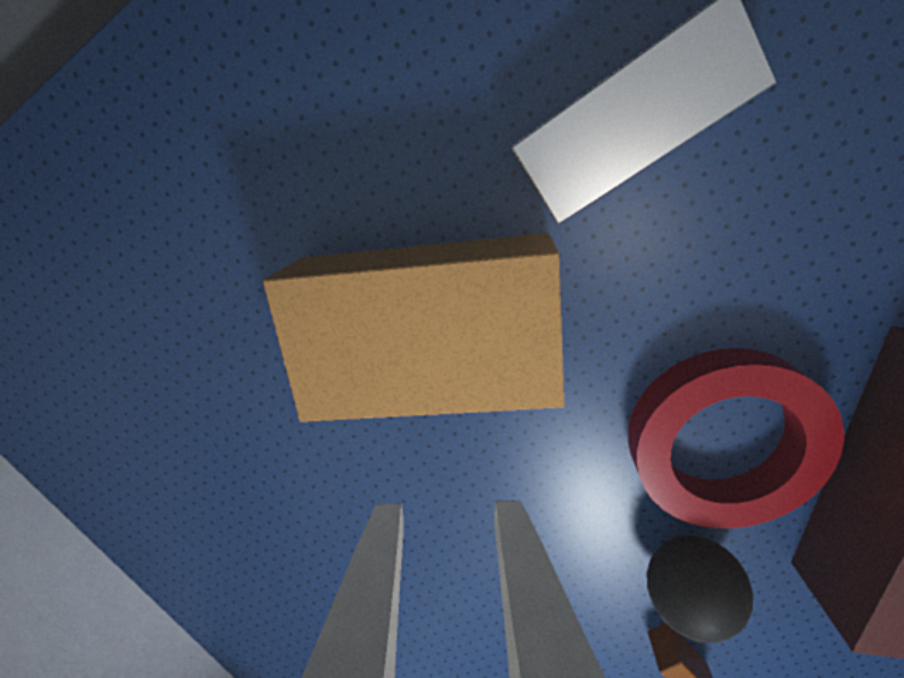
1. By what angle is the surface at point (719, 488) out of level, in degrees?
90 deg
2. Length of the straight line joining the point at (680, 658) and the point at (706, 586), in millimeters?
97 millimeters
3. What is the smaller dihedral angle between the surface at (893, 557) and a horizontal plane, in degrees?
89 deg
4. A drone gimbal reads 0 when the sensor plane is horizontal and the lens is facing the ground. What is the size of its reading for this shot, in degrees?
23 deg
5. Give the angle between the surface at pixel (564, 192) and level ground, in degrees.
0 deg
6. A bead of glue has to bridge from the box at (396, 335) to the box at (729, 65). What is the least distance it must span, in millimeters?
9 millimeters
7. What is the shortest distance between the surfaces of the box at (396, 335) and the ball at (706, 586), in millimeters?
143 millimeters
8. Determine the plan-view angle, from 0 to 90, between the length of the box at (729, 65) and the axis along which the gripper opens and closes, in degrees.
34 deg
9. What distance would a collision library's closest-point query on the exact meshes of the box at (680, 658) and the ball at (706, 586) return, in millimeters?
40 millimeters
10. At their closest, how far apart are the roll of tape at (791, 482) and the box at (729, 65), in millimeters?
118 millimeters
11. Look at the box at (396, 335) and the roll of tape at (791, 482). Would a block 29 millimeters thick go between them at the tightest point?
yes
